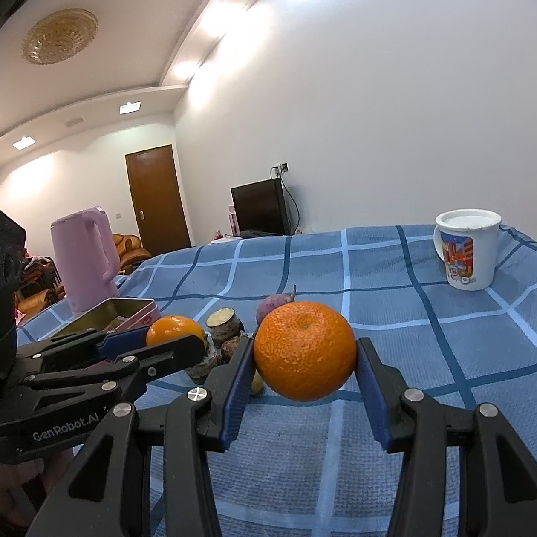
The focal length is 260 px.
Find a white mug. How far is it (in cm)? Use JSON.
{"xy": [466, 235], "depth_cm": 27.8}
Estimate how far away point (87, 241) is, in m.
0.42
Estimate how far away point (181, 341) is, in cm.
13.2
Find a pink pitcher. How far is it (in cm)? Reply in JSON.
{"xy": [88, 261], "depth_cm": 42.3}
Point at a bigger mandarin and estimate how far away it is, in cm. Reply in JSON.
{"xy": [305, 345], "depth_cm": 10.0}
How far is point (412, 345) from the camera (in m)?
0.24
